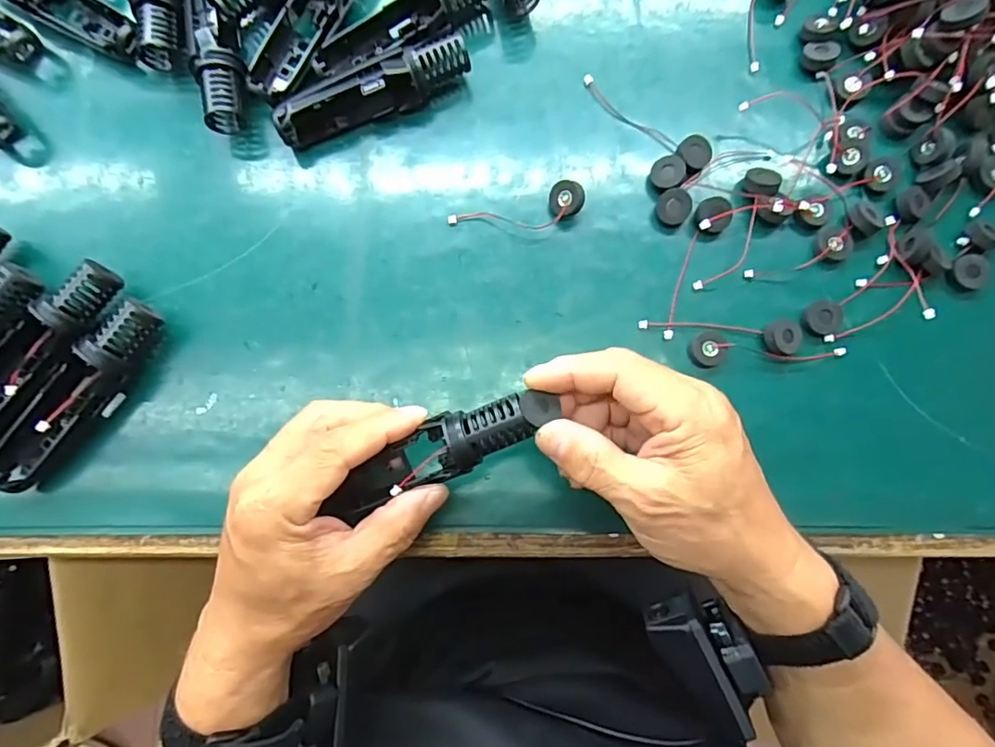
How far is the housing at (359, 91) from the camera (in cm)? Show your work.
Endpoints: (277, 132), (469, 57)
Physical size: about 12.6 cm
Size in pixels = sqrt((469 - 277)^2 + (132 - 57)^2) = 206 px
Focal length: about 550 px
Distance from the camera = focal length * physical size / size in pixels = 550 * 12.6 / 206 = 33.6 cm
